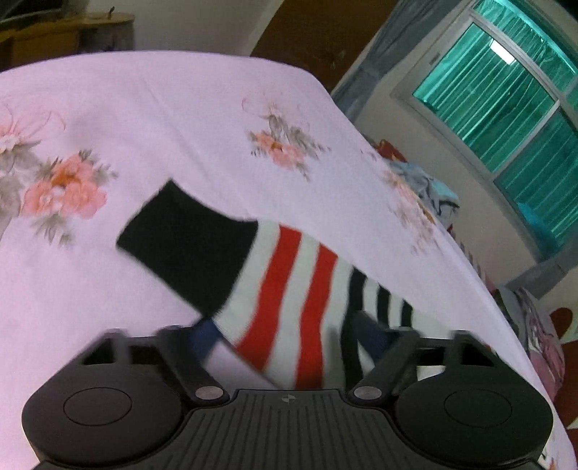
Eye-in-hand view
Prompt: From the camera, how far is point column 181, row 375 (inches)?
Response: 2.7 in

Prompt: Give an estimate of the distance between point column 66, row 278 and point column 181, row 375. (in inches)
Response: 3.6 in

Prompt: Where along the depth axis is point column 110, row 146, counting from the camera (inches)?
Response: 6.3 in

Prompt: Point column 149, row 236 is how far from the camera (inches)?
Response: 5.7 in

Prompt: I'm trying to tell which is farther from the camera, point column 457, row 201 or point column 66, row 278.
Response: point column 457, row 201

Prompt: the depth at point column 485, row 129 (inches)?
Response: 53.8 in

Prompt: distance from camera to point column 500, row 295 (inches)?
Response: 47.4 in

